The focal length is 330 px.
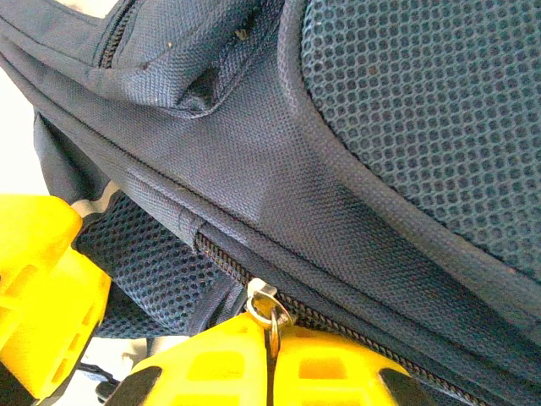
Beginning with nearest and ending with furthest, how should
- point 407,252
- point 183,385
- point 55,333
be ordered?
point 183,385, point 407,252, point 55,333

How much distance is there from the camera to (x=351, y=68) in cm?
7.1

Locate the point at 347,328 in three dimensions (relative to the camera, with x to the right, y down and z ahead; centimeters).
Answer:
(1.9, 2.9, 8.0)

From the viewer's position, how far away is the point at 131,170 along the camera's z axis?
0.101m

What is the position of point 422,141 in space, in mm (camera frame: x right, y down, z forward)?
(32, -13, 69)

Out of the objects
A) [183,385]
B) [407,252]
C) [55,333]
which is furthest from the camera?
[55,333]

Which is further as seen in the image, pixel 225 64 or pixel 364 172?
pixel 225 64

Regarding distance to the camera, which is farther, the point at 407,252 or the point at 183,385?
the point at 407,252

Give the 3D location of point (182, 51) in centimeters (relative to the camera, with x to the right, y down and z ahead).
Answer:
(-2.3, -4.1, 8.8)

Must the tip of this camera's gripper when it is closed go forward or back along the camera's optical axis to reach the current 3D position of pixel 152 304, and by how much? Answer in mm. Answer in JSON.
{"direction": "forward", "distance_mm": 23}

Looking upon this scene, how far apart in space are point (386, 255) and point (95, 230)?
0.356 feet

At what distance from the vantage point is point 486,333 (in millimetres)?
73

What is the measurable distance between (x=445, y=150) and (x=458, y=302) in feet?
0.114

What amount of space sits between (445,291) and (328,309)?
0.089 ft

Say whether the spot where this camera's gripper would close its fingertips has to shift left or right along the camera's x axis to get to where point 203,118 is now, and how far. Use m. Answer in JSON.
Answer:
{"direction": "left", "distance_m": 0.020}

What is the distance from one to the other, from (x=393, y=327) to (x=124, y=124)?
98 mm

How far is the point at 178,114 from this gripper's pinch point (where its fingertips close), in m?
0.069

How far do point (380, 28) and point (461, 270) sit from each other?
5.3 cm

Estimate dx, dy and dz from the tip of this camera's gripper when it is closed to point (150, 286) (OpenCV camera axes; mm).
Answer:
(-42, -8, 23)

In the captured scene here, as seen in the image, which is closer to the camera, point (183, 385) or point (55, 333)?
point (183, 385)

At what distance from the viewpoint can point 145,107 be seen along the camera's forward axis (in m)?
0.105

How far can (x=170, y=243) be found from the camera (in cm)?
11.9

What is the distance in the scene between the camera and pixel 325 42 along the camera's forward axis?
7.1 cm

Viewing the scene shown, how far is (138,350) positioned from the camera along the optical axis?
0.208m

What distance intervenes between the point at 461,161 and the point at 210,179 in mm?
60

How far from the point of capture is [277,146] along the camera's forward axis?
3.42 inches

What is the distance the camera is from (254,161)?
8.8 centimetres
